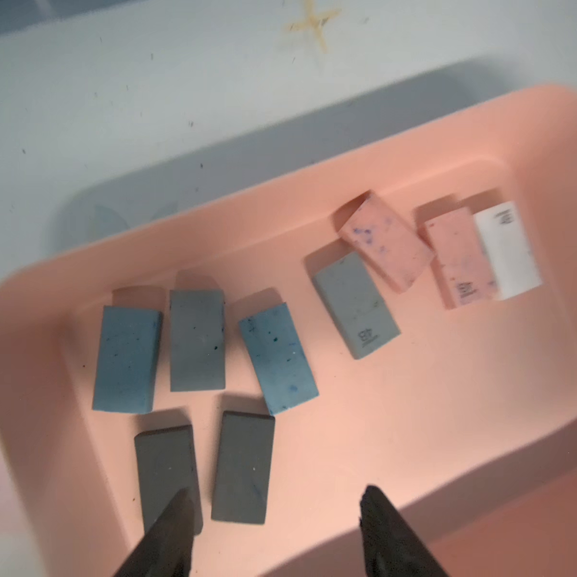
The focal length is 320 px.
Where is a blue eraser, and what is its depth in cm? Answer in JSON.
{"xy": [267, 329], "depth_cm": 15.6}
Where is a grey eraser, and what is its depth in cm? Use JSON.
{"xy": [344, 283], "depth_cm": 16.0}
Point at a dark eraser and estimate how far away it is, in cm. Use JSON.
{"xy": [164, 447], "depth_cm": 14.7}
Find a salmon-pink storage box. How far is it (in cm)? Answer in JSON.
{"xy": [530, 421], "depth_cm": 17.2}
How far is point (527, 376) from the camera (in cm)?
17.4
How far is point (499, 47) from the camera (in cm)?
18.3
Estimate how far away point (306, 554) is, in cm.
15.7
